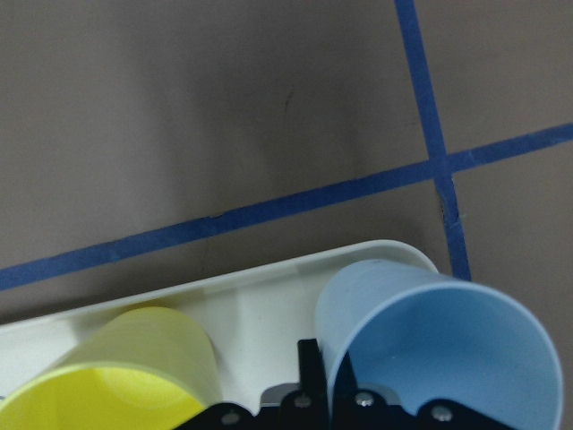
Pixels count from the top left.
quick q: the point at (119, 344) under 40 cm from the cam?
A: No
B: Yes
B

Let me know the depth of the point at (370, 181).
A: 11.0 cm
B: 21.5 cm
C: 41.9 cm
D: 5.6 cm
B

does the point at (40, 50) sit further than 8 cm away from the lens
A: Yes
B: No
A

Depth to the blue cup at (439, 349), please.
A: 33.9 cm
B: 18.7 cm
B

